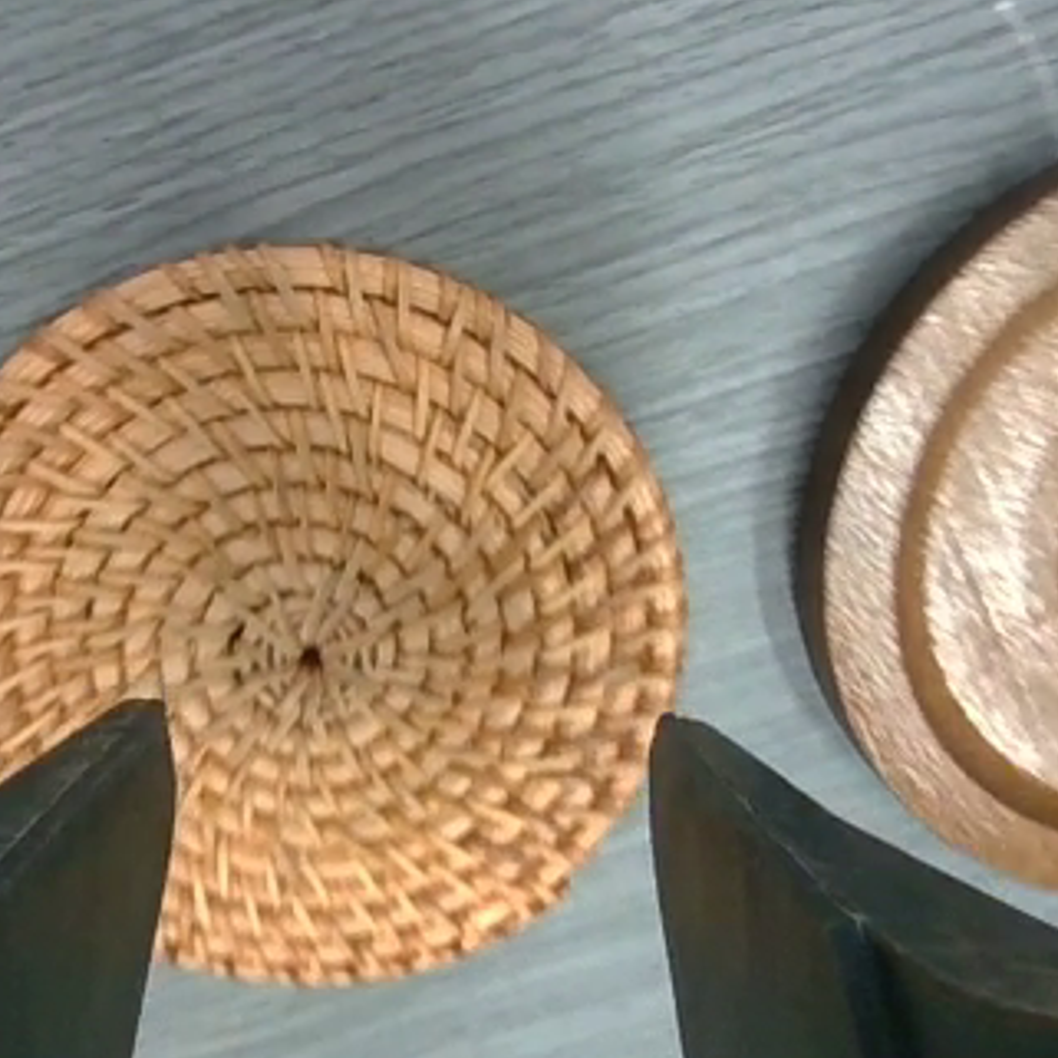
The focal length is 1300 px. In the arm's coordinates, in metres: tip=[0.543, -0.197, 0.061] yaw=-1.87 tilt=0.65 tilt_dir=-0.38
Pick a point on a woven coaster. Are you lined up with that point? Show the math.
Woven coaster: pixel (298, 496)
Where the gripper would land if lowered straight down: (397, 662)
Error right in the image ≈ -0.013 m
Error up in the image ≈ 0.023 m
Image right, in the arm's axes = (cos(yaw), sin(yaw)) = (cos(-1.87), sin(-1.87)) = (-0.295, -0.956)
Image up, in the arm's axes = (-sin(yaw), cos(yaw)) = (0.956, -0.295)
Move = error right × image right + error up × image up = -0.013 × (-0.295, -0.956) + 0.023 × (0.956, -0.295) = (0.026, 0.006) m
Goal = tip + move = (0.543, -0.197) + (0.026, 0.006) = (0.569, -0.191) m
Length of the move = √(0.026² + 0.006²) = 0.027 m
Lined up (within 0.02 m)? 0.027 ≥ 0.02, so no
